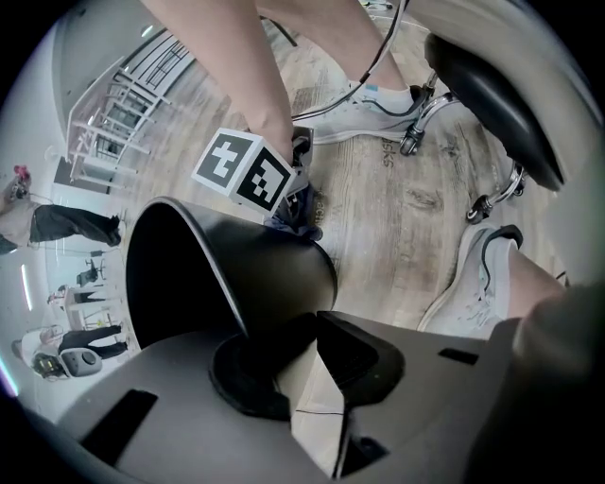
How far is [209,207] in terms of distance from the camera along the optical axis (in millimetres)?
396

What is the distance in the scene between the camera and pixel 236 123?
1.302 ft

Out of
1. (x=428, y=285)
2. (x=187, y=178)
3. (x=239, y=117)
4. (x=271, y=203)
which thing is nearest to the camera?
(x=271, y=203)

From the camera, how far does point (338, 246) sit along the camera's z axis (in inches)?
11.14

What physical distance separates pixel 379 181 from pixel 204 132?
711 millimetres

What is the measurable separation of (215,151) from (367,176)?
27.5 centimetres

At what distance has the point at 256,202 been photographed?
5.56 inches

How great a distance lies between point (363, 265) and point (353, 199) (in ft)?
0.438

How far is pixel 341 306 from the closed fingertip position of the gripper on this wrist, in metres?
0.197

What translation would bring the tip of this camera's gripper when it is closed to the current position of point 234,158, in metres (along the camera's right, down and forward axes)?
(-0.071, -0.129, 0.002)

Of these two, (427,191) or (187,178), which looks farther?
(187,178)

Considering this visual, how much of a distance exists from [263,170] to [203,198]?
41.3cm

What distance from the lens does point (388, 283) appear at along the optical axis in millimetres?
251

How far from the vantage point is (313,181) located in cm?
30.5

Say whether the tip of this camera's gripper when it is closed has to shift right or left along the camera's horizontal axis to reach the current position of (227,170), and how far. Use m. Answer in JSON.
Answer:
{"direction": "left", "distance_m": 0.078}

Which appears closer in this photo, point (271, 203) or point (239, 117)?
point (271, 203)

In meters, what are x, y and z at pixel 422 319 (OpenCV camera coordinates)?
(0.240, 0.158, 0.221)

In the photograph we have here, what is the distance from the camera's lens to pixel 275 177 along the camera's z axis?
0.472 feet

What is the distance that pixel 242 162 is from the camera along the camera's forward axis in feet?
0.364

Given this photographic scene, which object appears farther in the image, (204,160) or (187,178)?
(187,178)

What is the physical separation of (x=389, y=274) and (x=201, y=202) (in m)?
0.566

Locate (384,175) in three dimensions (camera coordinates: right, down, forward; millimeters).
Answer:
(167, -138, 261)

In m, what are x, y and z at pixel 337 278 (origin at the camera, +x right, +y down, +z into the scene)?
(0.069, 0.075, 0.280)

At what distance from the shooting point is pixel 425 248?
0.759 ft

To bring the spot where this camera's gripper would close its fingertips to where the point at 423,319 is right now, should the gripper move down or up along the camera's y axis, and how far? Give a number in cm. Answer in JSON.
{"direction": "down", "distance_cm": 10.3}

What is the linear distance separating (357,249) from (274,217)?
0.559ft

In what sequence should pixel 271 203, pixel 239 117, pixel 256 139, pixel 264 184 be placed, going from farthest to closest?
pixel 239 117 > pixel 271 203 > pixel 264 184 > pixel 256 139
